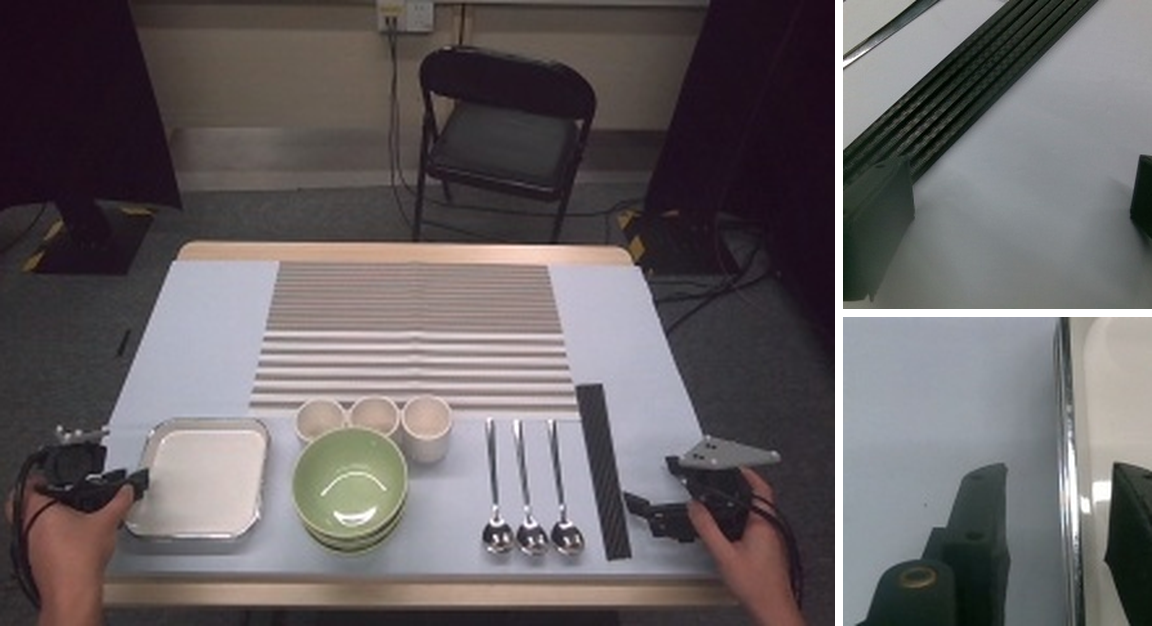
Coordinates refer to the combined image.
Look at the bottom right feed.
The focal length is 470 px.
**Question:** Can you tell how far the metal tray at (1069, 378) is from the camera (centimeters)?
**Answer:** 10 centimeters.

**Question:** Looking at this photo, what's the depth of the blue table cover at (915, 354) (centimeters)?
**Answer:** 15 centimeters.

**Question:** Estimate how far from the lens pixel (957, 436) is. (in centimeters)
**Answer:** 14 centimeters.

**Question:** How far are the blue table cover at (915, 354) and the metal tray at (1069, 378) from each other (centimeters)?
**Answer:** 6 centimeters.

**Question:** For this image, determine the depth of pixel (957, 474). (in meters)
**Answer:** 0.13 meters.

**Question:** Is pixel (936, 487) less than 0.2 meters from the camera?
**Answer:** Yes.

